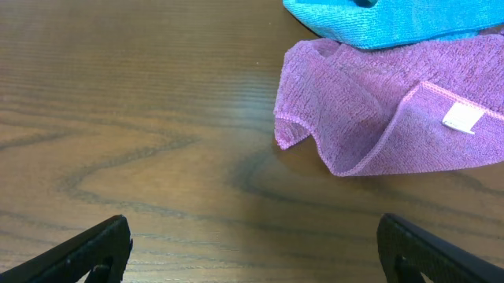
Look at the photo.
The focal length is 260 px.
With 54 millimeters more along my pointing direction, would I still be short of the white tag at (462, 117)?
yes
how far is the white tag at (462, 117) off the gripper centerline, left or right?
Roughly 177 millimeters to the right for the white tag at (462, 117).
